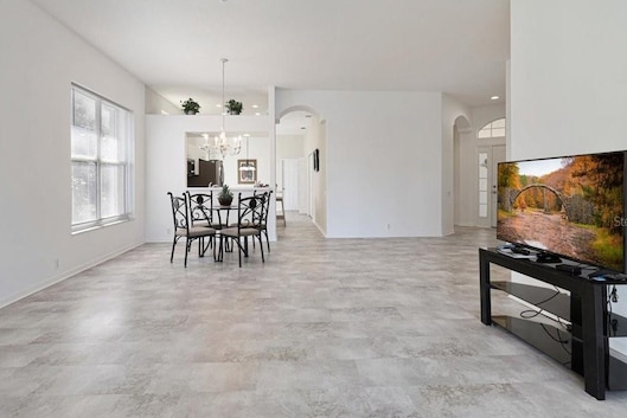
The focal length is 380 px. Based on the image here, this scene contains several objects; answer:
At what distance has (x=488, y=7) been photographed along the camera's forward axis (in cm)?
419

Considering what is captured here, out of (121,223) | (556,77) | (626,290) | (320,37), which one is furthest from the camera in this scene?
(121,223)

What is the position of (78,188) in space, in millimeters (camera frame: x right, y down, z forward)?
(-3128, -266, 4875)

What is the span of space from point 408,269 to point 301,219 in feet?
23.4

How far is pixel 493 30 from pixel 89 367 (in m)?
5.44

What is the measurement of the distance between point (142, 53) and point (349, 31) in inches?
114

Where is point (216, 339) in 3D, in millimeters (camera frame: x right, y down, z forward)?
(-670, 897, 2532)

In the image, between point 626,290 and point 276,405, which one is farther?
point 626,290

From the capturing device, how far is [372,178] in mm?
7925

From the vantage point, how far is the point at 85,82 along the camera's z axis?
477 centimetres

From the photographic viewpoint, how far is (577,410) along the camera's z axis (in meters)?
1.78

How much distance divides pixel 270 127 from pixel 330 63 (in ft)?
5.82

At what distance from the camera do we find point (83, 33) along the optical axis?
450 centimetres

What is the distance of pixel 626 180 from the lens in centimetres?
186

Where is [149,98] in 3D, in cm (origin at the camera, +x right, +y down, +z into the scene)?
(-319, -214, 725)

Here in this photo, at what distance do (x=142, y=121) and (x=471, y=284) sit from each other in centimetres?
607

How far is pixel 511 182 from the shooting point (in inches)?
109

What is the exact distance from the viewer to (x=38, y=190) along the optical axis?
3759mm

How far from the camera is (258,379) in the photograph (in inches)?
78.6

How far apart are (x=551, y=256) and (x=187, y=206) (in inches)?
172

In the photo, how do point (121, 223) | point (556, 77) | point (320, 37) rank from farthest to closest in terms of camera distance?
point (121, 223)
point (320, 37)
point (556, 77)

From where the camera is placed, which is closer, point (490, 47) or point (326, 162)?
point (490, 47)

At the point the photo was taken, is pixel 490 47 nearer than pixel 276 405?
No
